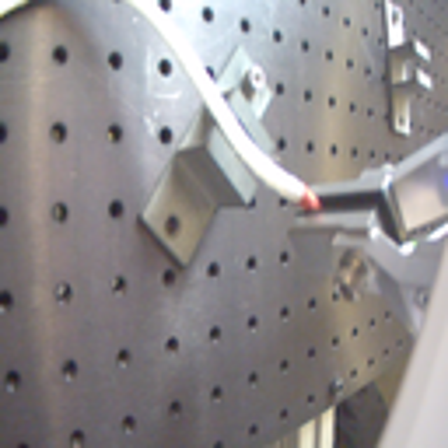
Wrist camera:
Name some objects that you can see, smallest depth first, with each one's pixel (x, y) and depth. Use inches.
1. gray metal bracket: [204, 176]; 6.6 in
2. gray metal bracket: [404, 57]; 11.2 in

